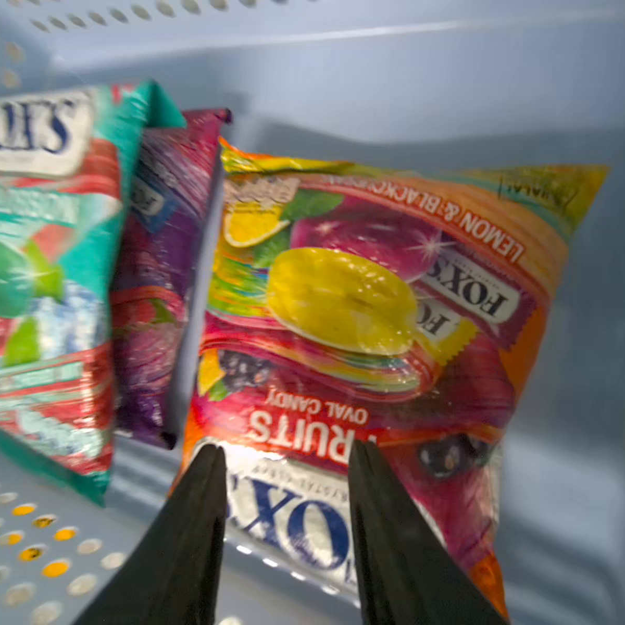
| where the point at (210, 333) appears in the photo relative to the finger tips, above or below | Above. |
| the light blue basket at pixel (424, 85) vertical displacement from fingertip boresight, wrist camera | 4.0 inches up. |
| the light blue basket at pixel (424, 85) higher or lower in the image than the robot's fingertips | Higher. |
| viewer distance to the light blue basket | 5.9 inches. |
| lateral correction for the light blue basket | Right. |
